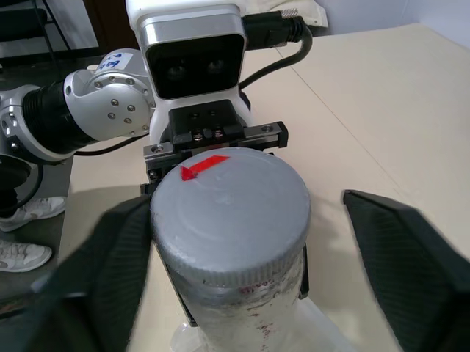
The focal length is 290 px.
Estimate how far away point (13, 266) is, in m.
1.067
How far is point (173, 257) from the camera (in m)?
0.077
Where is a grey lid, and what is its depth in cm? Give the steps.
Position in the image: (230, 225)
Edge pixels: (152, 217), (309, 217)
Apparent size = 309 - 152 = 157 px
Real size ≈ 4.5 cm
Distance from the camera = focal length × real size / apparent size = 290 × 4.5 / 157 = 8.3 cm
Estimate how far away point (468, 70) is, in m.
0.588
